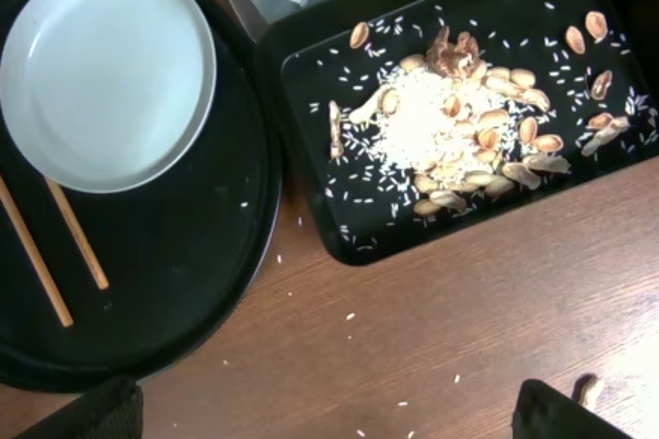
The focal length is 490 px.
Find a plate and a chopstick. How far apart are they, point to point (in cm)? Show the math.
Plate: at (109, 67), depth ≈ 40.9 cm
Chopstick: at (55, 189), depth ≈ 40.9 cm
Gap across the image ≈ 11.2 cm
Depth gap = 40.9 − 40.9 = 0.0 cm
Total distance = √(gap across the image² + depth gap²) = √(11.2² + 0.0²) = 11.2 cm
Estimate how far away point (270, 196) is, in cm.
37.7
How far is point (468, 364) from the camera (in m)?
0.368
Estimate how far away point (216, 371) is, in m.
0.393
